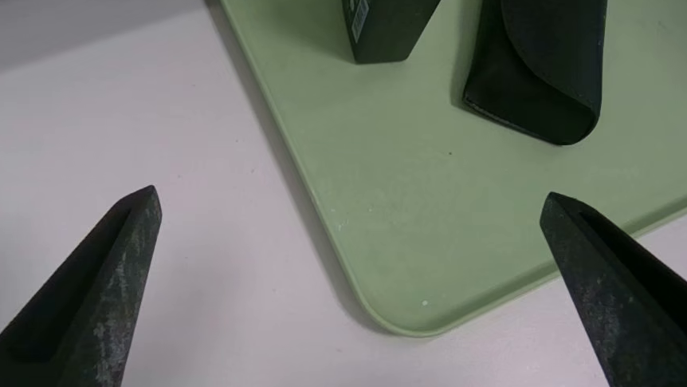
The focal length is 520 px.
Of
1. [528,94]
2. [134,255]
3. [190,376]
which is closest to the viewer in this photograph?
[134,255]

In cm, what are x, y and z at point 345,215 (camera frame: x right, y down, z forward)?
(0.1, 1.2, 28.1)

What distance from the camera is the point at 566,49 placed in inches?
11.52

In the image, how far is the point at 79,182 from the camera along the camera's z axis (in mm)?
262

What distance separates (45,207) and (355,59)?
7.48 inches

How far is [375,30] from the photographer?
0.28m

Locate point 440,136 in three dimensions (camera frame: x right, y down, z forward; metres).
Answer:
(0.056, -0.033, 0.306)

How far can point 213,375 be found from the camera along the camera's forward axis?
24.5cm

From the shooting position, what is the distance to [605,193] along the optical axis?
0.31m

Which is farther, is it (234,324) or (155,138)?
(155,138)

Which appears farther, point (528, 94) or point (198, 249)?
point (528, 94)

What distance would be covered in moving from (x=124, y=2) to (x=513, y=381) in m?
0.30

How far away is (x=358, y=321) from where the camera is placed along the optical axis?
0.27 metres

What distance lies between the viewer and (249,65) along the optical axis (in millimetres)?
301

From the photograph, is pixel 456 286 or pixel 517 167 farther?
pixel 517 167

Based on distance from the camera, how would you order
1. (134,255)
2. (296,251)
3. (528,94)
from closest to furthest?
(134,255)
(296,251)
(528,94)

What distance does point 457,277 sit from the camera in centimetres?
28.1

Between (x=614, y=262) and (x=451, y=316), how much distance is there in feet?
0.60

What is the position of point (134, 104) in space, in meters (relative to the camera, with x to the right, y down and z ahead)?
(-0.117, -0.050, 0.281)

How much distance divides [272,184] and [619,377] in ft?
0.69

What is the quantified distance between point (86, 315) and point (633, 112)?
0.35m

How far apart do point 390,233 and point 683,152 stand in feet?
0.65

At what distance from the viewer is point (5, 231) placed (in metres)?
0.25
